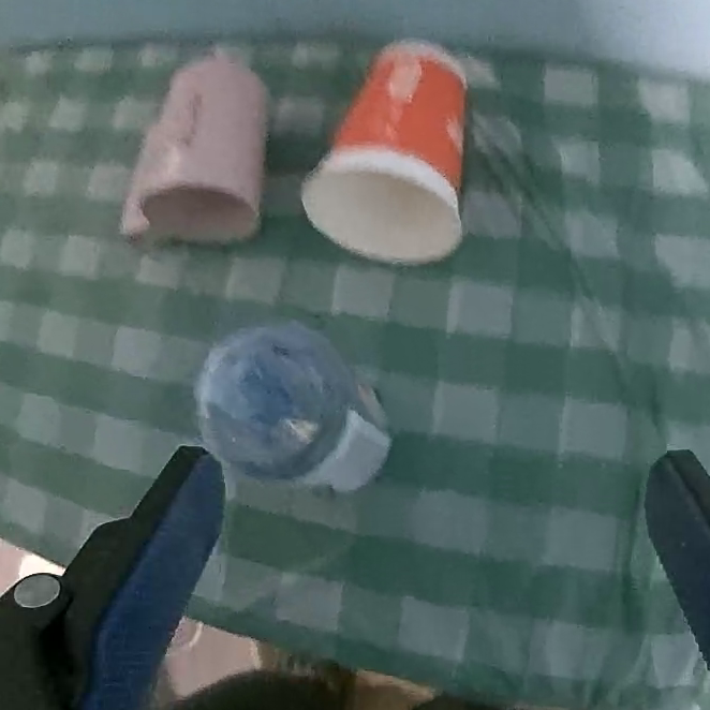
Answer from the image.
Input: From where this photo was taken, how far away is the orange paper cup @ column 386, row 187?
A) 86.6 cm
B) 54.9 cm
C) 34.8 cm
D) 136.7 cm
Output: C)
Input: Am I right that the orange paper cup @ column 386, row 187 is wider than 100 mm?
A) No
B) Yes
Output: A)
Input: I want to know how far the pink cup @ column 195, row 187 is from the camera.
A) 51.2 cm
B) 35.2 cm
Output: B)
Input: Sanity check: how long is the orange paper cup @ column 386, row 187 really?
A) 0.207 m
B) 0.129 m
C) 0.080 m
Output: B)
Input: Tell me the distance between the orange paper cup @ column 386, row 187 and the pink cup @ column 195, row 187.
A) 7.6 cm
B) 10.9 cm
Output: B)
